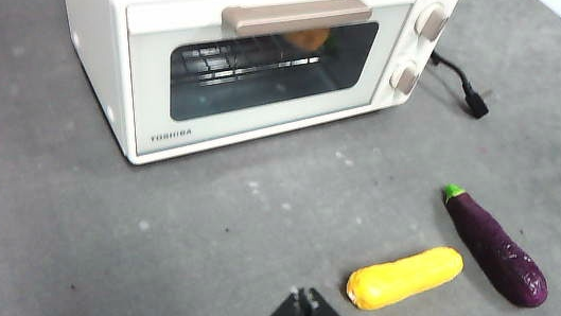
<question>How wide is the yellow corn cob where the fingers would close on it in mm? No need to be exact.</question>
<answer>36</answer>
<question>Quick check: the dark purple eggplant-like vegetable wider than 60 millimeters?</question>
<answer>No</answer>
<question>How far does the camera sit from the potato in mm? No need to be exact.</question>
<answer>468</answer>
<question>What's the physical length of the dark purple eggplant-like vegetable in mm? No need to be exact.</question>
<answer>157</answer>
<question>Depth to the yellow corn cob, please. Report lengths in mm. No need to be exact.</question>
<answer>452</answer>
